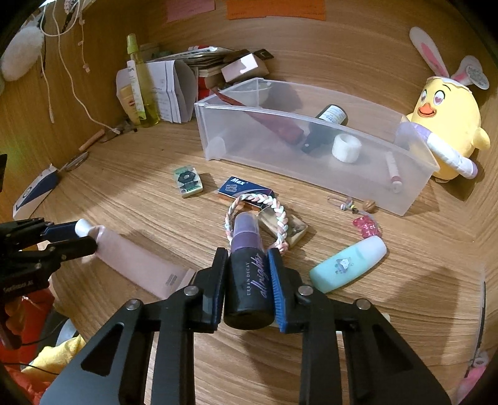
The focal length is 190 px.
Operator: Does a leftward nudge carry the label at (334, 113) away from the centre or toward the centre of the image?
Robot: Toward the centre.
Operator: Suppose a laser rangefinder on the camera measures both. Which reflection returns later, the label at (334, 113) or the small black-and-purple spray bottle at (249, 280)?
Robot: The label.
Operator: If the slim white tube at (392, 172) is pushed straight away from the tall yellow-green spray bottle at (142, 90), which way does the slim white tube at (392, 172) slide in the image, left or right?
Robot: Right.
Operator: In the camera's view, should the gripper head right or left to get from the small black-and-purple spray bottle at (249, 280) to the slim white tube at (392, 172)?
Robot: Right.
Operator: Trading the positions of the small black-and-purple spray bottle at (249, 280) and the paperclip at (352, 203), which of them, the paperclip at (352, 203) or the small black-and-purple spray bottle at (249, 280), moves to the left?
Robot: The paperclip.
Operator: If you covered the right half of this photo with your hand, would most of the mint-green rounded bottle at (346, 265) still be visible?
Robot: No.
